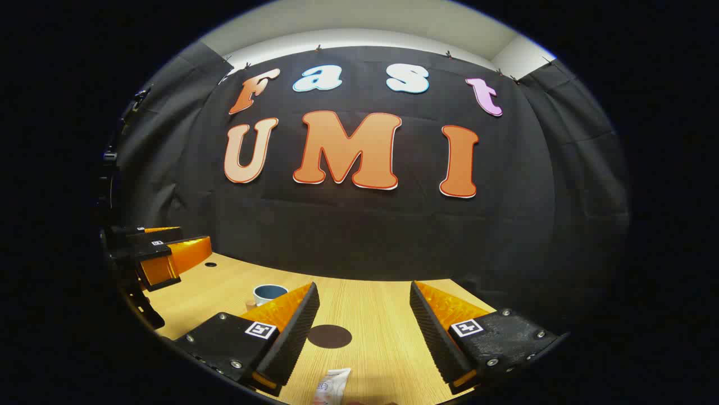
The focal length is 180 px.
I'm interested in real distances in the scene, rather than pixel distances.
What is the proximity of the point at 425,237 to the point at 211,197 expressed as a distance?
974 millimetres

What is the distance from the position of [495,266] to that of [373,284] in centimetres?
51.1

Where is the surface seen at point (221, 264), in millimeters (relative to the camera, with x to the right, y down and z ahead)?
(-583, 268, 545)

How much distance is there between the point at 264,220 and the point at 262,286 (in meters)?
0.404

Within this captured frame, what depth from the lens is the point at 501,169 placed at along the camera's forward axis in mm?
529

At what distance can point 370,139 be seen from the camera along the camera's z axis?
0.580 metres

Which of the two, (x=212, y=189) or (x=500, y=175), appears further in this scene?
(x=212, y=189)

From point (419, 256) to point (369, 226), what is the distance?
0.220 meters

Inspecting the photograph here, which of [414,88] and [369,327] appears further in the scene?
[414,88]

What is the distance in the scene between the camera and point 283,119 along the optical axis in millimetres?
612

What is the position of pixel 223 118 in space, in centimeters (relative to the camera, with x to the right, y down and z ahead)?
(-75.2, -55.1, 64.3)

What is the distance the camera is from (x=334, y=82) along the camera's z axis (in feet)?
1.960

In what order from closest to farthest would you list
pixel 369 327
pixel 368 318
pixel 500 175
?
pixel 369 327 < pixel 368 318 < pixel 500 175

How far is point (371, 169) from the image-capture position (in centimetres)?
58.3

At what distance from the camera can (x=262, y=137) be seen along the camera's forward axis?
61.8 centimetres

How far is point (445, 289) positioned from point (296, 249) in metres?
0.556

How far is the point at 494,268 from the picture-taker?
1.810ft

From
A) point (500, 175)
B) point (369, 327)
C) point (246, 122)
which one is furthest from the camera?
point (246, 122)

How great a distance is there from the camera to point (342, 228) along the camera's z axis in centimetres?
60.8

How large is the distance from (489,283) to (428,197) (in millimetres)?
515

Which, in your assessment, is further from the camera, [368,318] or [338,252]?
[338,252]

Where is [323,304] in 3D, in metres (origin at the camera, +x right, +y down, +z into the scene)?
(-0.101, 0.293, 0.410)

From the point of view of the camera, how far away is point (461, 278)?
1.930 ft
